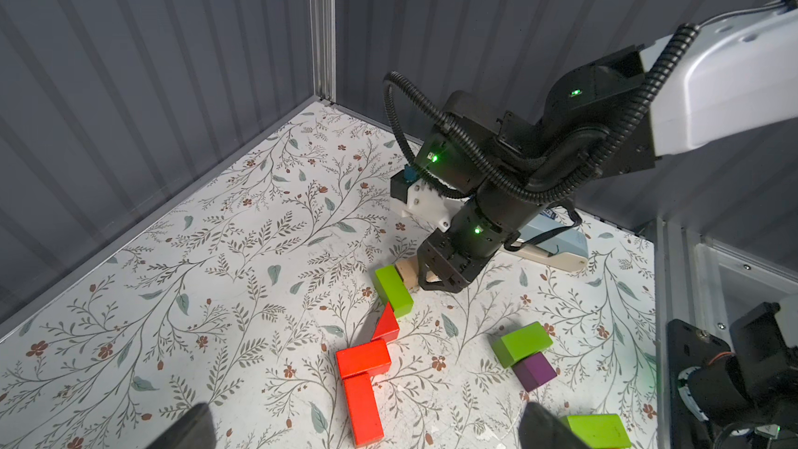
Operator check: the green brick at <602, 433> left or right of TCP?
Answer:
Right for the green brick at <602, 433>.
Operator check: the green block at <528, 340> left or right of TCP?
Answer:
Right for the green block at <528, 340>.
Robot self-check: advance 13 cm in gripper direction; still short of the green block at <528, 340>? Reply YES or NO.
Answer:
YES
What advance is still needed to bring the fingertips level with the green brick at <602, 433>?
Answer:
Looks like 14.4 cm.
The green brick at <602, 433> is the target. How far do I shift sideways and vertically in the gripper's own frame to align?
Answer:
To line the gripper up with the green brick at <602, 433> in its own frame, it should move 24.9 cm to the right and 22.9 cm down.
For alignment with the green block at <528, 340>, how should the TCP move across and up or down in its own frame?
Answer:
Move 19.9 cm to the right and 18.6 cm down.
